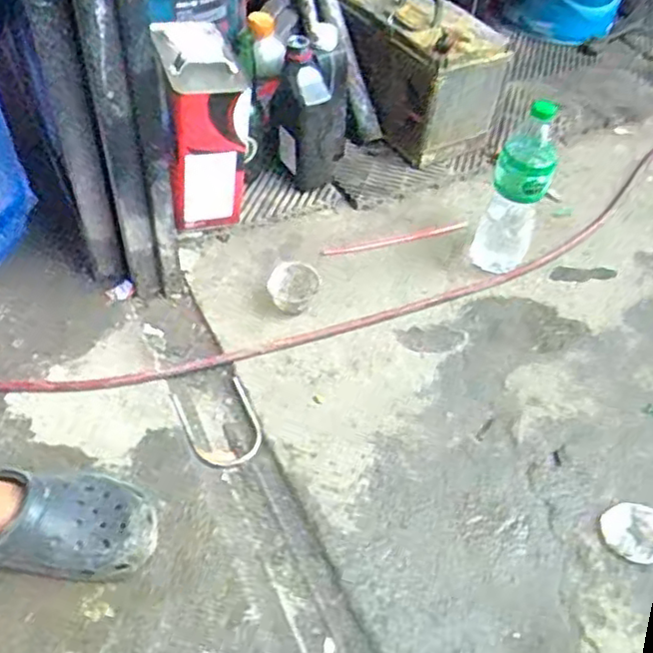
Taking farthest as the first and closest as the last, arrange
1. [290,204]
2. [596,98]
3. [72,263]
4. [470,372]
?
[596,98], [290,204], [72,263], [470,372]

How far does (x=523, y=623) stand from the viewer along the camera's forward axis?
0.700 meters

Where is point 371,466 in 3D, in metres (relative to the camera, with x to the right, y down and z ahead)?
(0.054, 0.168, 0.817)

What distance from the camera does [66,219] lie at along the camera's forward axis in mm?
1125

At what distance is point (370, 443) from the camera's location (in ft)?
2.754

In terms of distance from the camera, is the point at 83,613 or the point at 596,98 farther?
the point at 596,98

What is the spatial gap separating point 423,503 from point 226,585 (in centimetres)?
23.8

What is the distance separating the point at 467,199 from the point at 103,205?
1.879 feet

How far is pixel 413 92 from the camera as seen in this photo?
3.586ft

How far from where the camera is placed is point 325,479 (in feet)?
2.638

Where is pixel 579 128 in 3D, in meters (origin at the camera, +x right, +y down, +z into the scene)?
(0.459, -0.360, 1.240)

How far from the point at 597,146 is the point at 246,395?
78.4cm

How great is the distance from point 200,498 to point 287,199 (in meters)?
0.532

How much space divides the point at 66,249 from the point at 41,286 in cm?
6.6

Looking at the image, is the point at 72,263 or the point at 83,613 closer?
the point at 83,613

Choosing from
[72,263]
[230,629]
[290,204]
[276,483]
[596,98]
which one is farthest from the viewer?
[596,98]

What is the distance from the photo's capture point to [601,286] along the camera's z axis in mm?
1004

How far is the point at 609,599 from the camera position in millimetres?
709

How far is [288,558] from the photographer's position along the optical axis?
0.745 metres

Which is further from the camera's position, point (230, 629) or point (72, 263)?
point (72, 263)

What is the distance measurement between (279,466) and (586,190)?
0.709 metres

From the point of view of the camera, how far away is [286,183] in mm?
1139

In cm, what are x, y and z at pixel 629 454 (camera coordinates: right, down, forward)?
(35.9, 15.2, 80.9)
